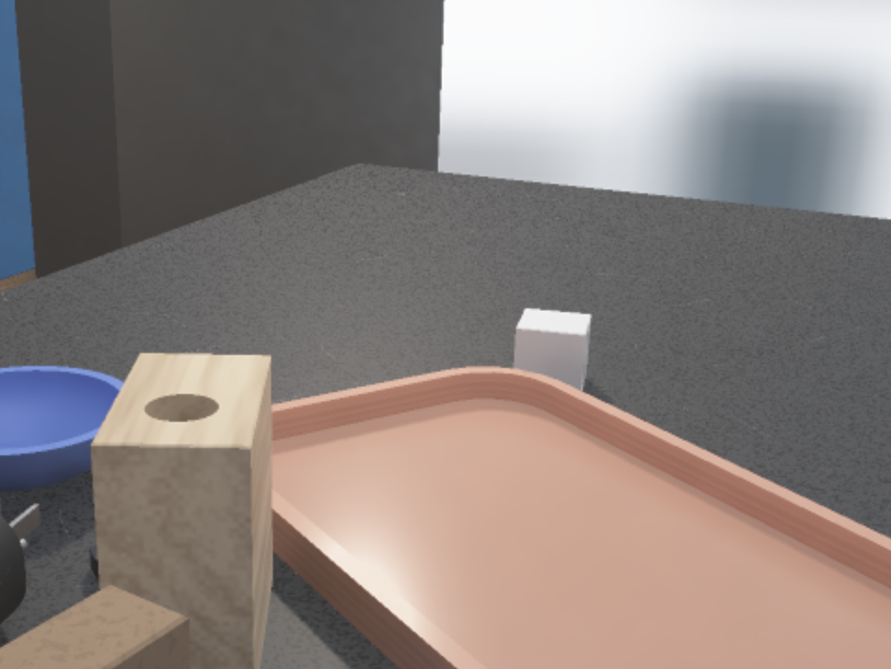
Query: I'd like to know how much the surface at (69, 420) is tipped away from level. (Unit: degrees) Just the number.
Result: 36
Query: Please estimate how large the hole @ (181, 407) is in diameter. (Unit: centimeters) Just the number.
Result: 2
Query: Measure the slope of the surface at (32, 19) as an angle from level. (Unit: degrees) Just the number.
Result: 90
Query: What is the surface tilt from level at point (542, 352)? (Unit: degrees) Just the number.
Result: 90
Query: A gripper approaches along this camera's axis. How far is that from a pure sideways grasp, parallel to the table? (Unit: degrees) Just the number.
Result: 18
